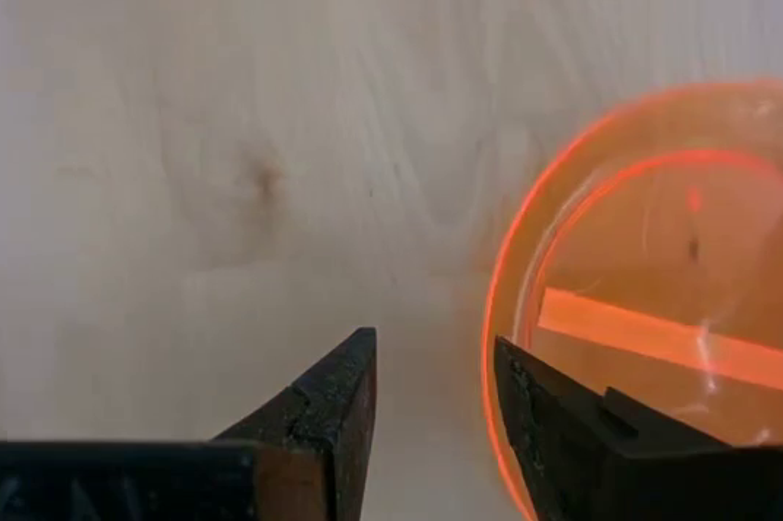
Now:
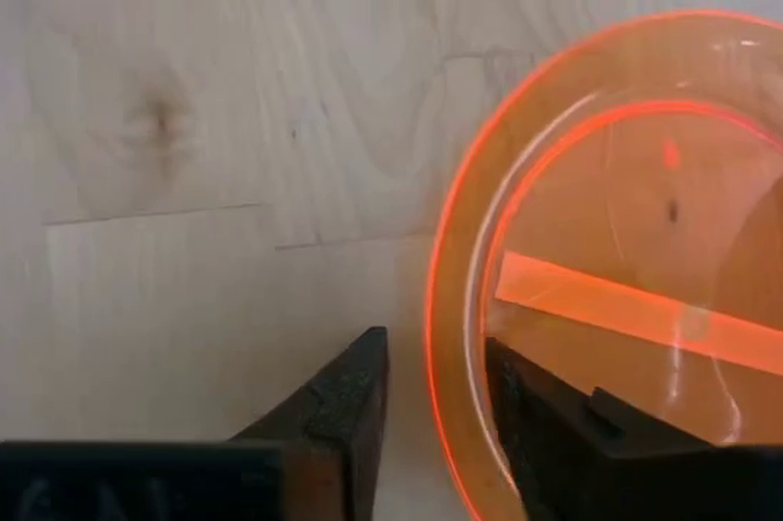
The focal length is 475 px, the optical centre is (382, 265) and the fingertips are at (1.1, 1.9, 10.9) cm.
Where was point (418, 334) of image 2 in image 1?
[476, 359]
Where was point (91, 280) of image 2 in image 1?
[216, 314]
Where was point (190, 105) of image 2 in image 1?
[288, 171]
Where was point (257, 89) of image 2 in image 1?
[341, 157]
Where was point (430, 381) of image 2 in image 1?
[485, 399]
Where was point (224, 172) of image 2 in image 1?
[316, 227]
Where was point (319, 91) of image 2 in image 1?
[391, 156]
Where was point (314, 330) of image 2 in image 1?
[389, 354]
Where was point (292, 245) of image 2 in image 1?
[371, 285]
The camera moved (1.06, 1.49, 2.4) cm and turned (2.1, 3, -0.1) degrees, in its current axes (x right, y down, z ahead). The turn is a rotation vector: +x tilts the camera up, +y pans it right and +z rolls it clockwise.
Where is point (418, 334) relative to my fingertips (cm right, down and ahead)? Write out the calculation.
In image 1: (476, 359)
Lens distortion: small
With the camera's turn undone = (476, 359) rotated by (-2.1, -3, 0.1) degrees = (451, 376)
Disparity in y = 376 - 334 = 42 px
Pixels from centre = 376 - 265 = 111 px
Depth = (focal length * move down - pixels from centre * move ahead) / disparity = (475 * 1.49 - 111 * 2.4) / 42 = (707.75 - 266.4) / 42 = 441.35 / 42 = 10.5 cm
Right of the camera = (x - centre x) * depth / focal length = (418 - 382) * 10.5 / 475 = 0.8 cm
Down from the camera = (y - centre y) * depth / focal length = (334 - 265) * 10.5 / 475 = 1.5 cm
From the fingertips = (right, down, depth) - fingertips = (0.8, 1.5, 10.5) - (1.1, 1.9, 10.9) = (-0.3, -0.4, -0.4) cm
Would the fingertips close on that exact spot? yes
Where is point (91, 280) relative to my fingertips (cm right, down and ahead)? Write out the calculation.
In image 1: (216, 314)
Lens distortion: small
With the camera's turn undone = (216, 314) rotated by (-2.1, -3, 0.1) degrees = (187, 333)
Disparity in x = 187 - 91 = 96 px
Pixels from centre = 187 - 382 = -195 px
Depth = (focal length * move right - pixels from centre * move ahead) / disparity = (475 * 1.06 - (-195) * 2.4) / 96 = (503.5 - (-468)) / 96 = 971.5 / 96 = 10.1 cm
Right of the camera = (x - centre x) * depth / focal length = (91 - 382) * 10.1 / 475 = -6.2 cm
Down from the camera = (y - centre y) * depth / focal length = (280 - 265) * 10.1 / 475 = 0.3 cm
From the fingertips = (right, down, depth) - fingertips = (-6.2, 0.3, 10.1) - (1.1, 1.9, 10.9) = (-7.3, -1.6, -0.8) cm
Would the fingertips close on that exact spot? no
